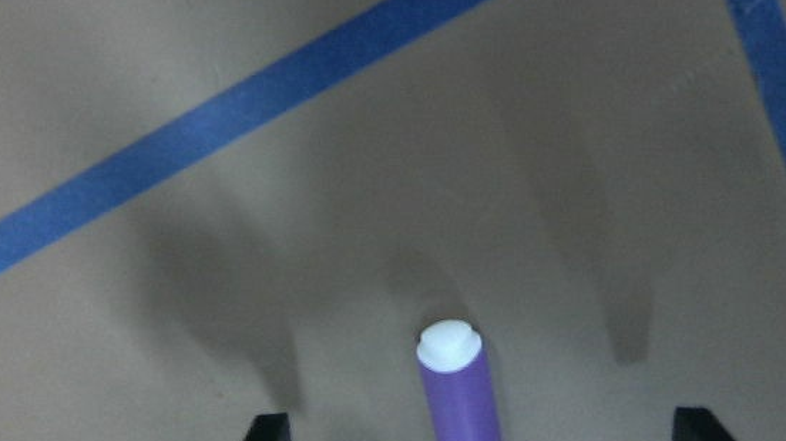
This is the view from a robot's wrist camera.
Need to align with the purple pen near (449, 352): what's my horizontal and vertical correction?
(1) 0.7cm left and 2.2cm up (2) 0.7cm left and 2.2cm down
(1)

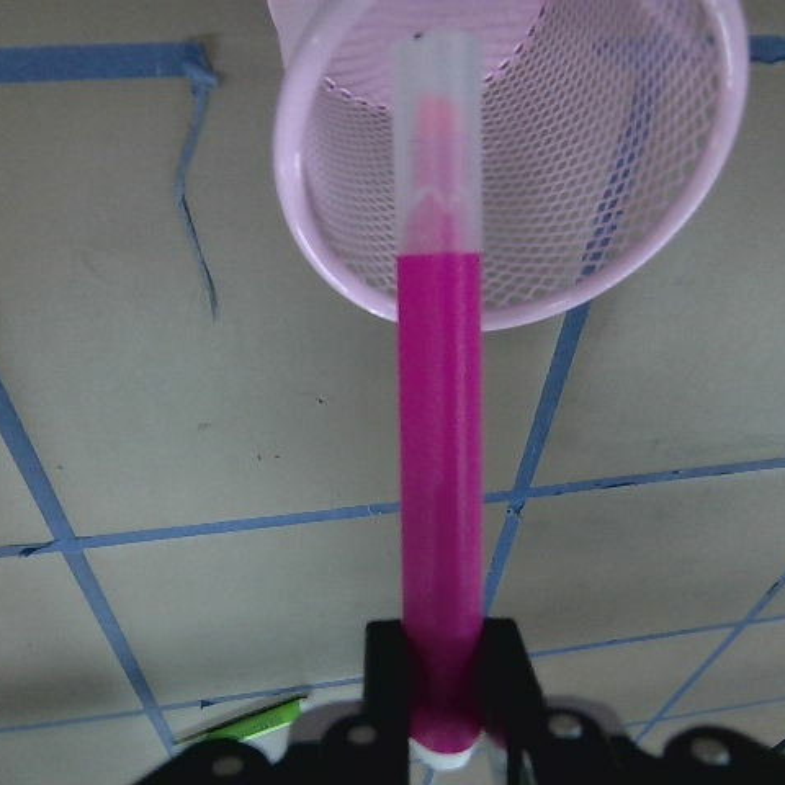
Need to align with the pink pen near (437, 64): what's my horizontal and vertical correction?
(1) 0.3cm left and 11.4cm down (2) 0.3cm left and 11.4cm up
(2)

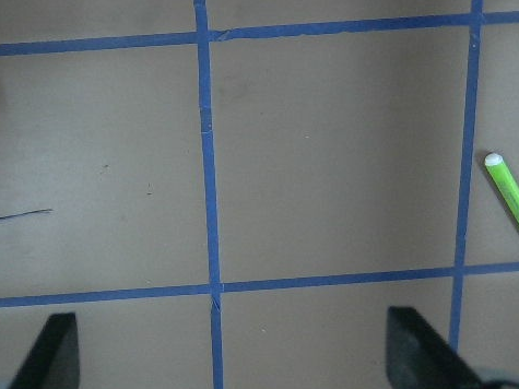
Need to align with the green pen near (496, 165): what's my horizontal and vertical correction?
(1) 26.2cm right and 0.1cm up (2) 26.2cm left and 0.1cm up
(1)

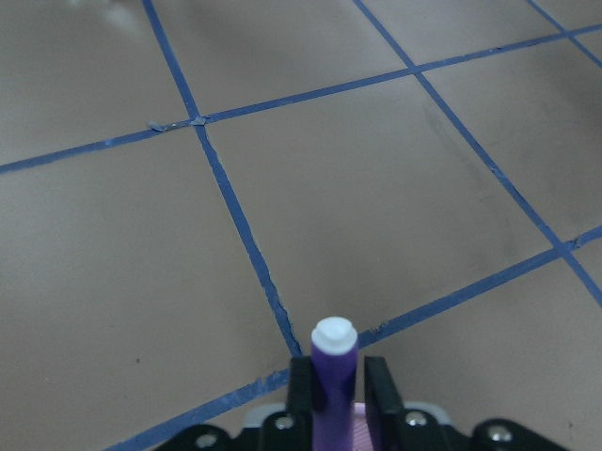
Need to align with the purple pen near (333, 335): what's my horizontal and vertical correction?
(1) 0.2cm left and 2.2cm up (2) 0.2cm left and 2.2cm down
(1)

